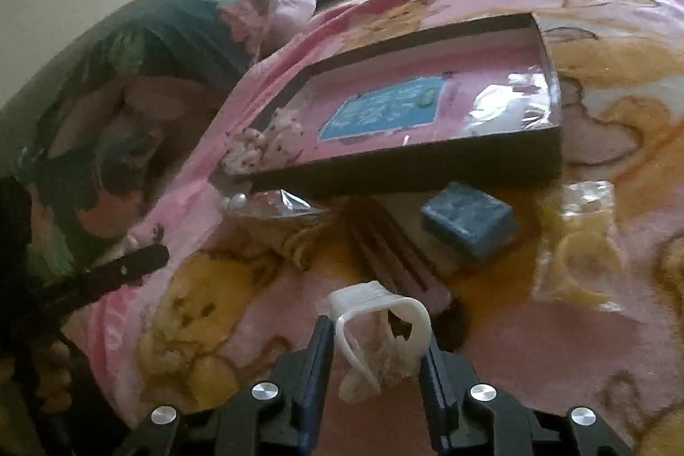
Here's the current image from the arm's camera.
Q1. Compared with the small blue box located at 466,218, is the blue card closer to the camera or farther from it?
A1. farther

Q2. Should the small blue box located at 466,218 go down or up in the frame in order to reach the blue card?
A2. up

Q3. Does the small blue box located at 466,218 measure wider than 5.7 cm?
A3. no

Q4. In this wrist photo, which way must the small blue box located at 466,218 be shifted sideways to sit at the horizontal centre?
A4. left

